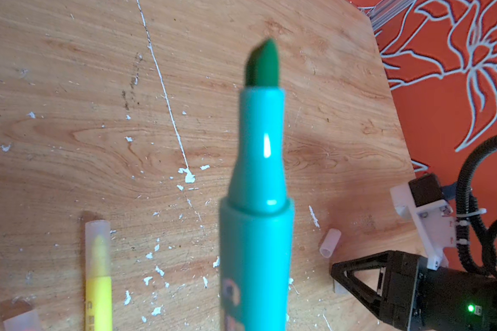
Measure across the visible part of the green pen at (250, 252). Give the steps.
Physical size ≈ 1.5 cm
Endpoints: (220, 252), (290, 252)
Apparent size = 290 − 220 = 70 px
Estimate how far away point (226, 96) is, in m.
0.312
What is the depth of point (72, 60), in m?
0.218
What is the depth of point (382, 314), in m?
0.300
